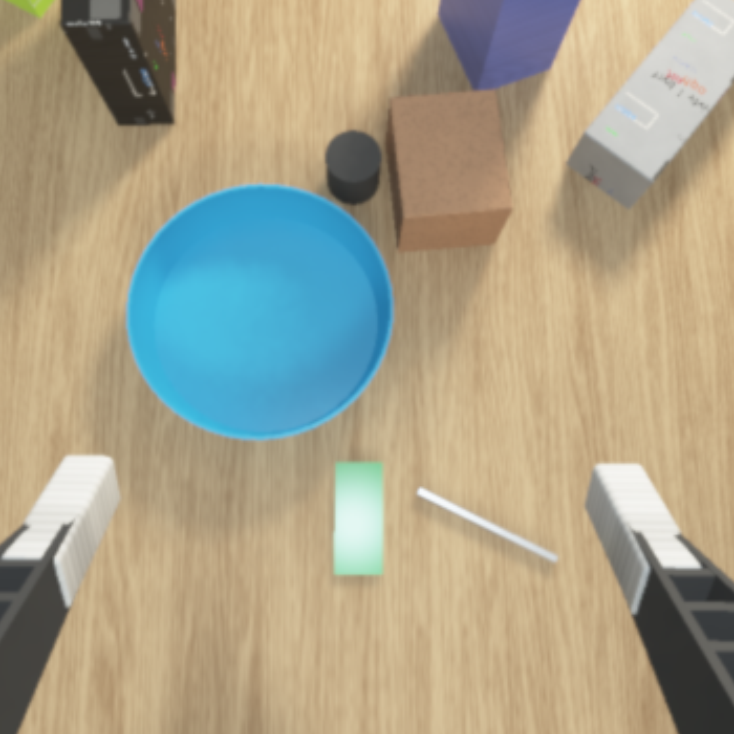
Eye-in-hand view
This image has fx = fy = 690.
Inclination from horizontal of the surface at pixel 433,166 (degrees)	0
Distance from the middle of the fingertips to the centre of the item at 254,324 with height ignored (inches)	4.7
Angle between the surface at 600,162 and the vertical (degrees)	0
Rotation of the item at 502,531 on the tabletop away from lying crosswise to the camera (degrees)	26
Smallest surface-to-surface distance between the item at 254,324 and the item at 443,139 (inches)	0.6
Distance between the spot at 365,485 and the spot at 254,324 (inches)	4.4
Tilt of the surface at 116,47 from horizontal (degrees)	90
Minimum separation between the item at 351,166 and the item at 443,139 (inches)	0.2
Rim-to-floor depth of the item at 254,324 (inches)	1.0
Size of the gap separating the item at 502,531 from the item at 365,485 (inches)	0.7
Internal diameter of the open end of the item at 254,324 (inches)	5.5
